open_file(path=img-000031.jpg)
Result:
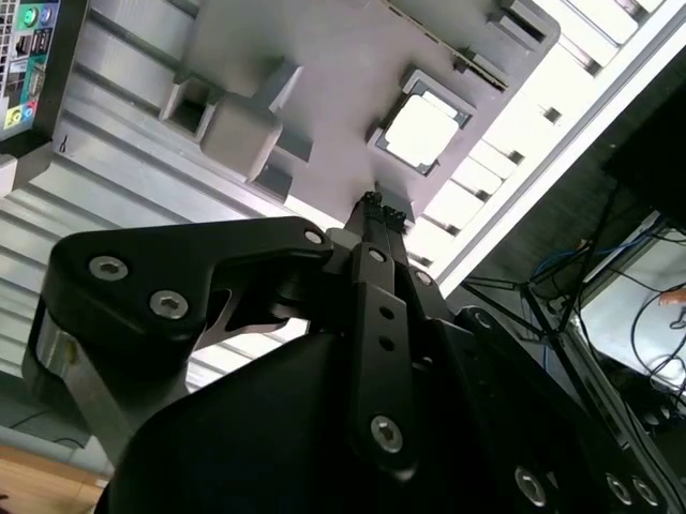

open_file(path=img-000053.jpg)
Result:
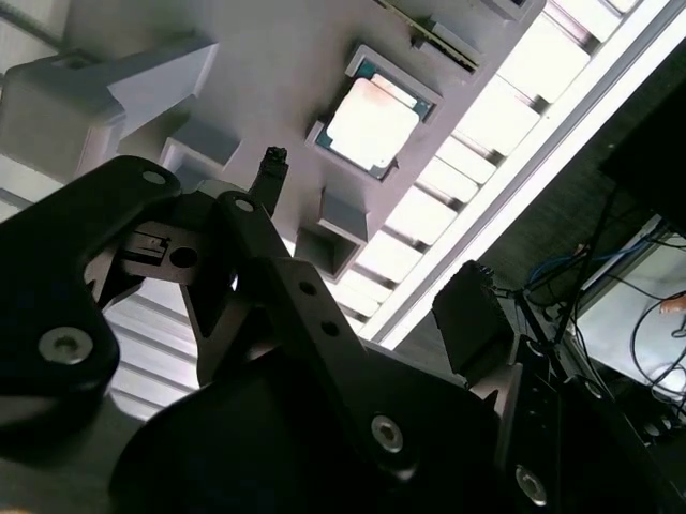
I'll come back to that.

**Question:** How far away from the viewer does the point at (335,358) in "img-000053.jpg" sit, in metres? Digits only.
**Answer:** 0.072

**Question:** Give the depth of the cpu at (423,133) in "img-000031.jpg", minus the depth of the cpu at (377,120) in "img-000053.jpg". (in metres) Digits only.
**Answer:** 0.068

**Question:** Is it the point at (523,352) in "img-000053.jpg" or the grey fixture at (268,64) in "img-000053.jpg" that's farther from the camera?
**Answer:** grey fixture at (268,64) in "img-000053.jpg"

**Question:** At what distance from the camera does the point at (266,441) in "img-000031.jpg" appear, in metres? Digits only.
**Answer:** 0.062

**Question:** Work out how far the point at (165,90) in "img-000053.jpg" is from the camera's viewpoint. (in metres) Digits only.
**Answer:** 0.193

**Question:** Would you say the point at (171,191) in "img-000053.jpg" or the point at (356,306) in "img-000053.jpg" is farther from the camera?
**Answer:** point at (356,306) in "img-000053.jpg"

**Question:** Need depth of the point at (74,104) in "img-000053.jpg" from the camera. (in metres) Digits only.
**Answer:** 0.119

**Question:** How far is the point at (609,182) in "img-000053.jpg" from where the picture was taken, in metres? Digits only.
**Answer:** 1.177

